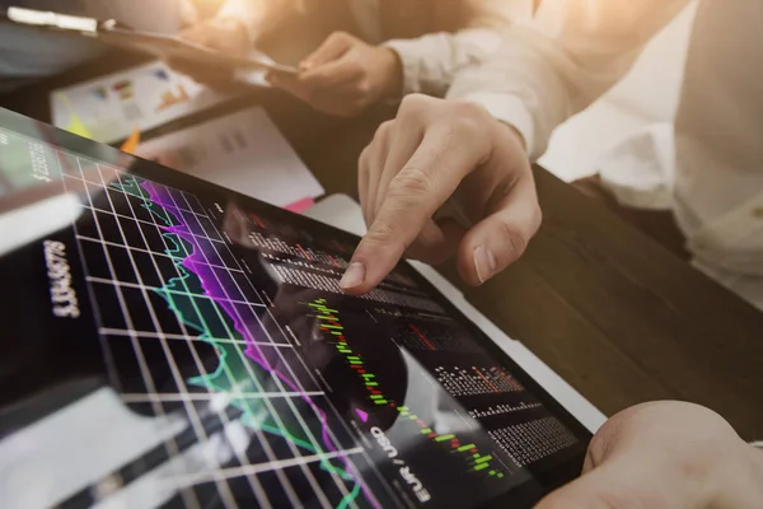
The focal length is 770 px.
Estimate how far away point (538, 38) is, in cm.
63.3
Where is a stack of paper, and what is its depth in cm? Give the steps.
Position in the image: (239, 158)
Opposite edges: (143, 144), (322, 187)
Size in the image = √((322 - 143)² + (187 - 144)²) = 184 px
Physical size ≈ 14.1 cm
Distance = focal length · physical size / size in the image = 770 · 14.1 / 184 = 59.0 cm
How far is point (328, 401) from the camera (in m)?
0.336
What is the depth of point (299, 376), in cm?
33.9
